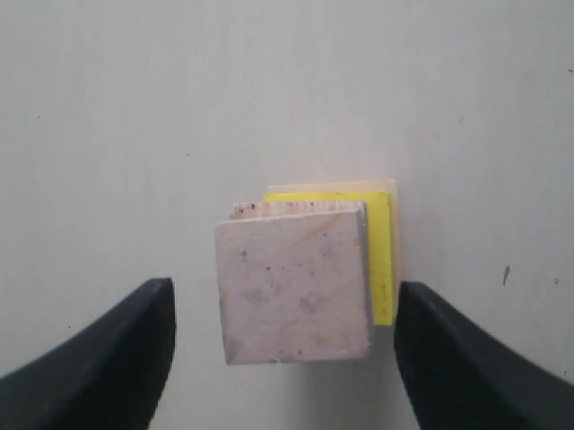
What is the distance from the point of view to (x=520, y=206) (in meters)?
0.317

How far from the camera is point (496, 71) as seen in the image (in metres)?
0.325

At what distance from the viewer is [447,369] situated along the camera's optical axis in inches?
3.47

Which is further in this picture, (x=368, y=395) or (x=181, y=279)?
(x=181, y=279)

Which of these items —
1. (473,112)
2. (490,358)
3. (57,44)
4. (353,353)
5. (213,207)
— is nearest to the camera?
(490,358)

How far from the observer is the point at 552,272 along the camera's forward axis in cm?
31.1

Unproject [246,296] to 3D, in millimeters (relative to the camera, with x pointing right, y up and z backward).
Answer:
(-11, -28, -121)

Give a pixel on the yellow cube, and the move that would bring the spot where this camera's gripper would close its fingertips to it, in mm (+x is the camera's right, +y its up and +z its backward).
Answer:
(383, 260), offset (43, 2, -80)

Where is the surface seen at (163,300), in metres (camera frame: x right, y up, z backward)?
(-0.029, -0.025, -0.107)

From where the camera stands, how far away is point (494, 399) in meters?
0.070

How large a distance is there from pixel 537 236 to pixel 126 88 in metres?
0.350

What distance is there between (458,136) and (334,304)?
25.2cm

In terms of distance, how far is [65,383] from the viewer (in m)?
0.069

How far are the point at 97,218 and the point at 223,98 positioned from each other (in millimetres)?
154

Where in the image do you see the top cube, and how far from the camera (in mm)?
(295,287), 119 mm

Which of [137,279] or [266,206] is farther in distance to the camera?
[137,279]

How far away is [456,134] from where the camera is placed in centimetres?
32.9

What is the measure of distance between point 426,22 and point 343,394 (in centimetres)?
28.9

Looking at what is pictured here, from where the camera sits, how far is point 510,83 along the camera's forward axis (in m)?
0.323
